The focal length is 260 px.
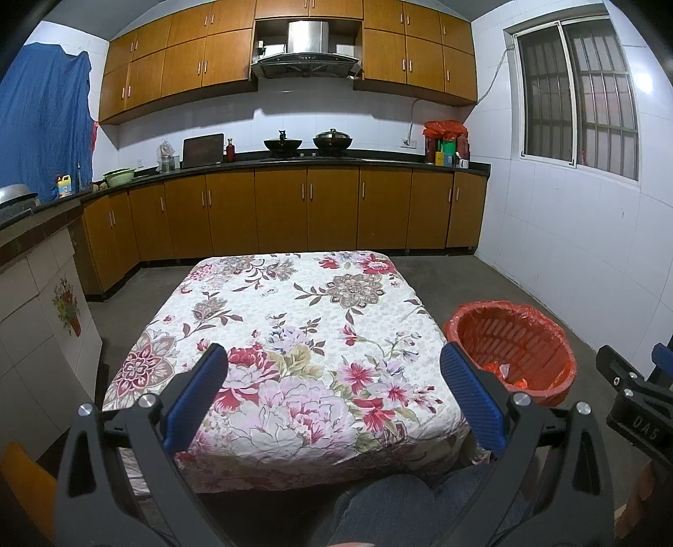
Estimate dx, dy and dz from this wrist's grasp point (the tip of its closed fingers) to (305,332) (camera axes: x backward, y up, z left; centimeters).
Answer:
(-21.7, -4.5, 4.0)

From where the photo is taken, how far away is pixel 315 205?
71.69 inches

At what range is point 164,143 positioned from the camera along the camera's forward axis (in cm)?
171.2

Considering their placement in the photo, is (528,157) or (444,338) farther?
(528,157)

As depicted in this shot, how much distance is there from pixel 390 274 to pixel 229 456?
0.43m

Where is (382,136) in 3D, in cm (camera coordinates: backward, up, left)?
(-215.5, 129.7, -44.3)

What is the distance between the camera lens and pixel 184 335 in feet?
1.28

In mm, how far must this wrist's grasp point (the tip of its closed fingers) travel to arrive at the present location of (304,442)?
176

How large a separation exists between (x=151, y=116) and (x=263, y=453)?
2914mm

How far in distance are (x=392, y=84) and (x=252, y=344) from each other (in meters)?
2.26

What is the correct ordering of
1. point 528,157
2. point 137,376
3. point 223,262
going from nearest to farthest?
point 137,376 < point 223,262 < point 528,157

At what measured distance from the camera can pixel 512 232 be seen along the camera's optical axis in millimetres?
1643

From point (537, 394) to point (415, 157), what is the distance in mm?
2424

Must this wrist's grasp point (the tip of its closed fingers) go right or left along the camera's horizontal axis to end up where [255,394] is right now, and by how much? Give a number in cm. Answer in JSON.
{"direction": "left", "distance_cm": 9.4}

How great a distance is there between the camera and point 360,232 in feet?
6.40

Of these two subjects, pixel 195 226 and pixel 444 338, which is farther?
pixel 195 226

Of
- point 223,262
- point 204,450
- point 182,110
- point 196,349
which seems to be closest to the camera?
point 204,450

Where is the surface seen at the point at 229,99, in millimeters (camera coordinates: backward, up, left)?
(-1824, 1613, 972)

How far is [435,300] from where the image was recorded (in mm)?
1478

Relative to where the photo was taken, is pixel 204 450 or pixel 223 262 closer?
pixel 204 450

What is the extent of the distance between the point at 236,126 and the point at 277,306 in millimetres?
2228

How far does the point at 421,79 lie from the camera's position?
1621 mm

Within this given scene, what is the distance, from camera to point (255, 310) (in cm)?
41.1

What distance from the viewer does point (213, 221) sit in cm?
176.4

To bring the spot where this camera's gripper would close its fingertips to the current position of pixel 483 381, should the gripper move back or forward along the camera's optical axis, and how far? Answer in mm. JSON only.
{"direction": "back", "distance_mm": 54}

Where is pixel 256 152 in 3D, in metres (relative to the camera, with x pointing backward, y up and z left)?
(-2.081, 1.101, 0.709)

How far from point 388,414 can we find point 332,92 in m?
2.48
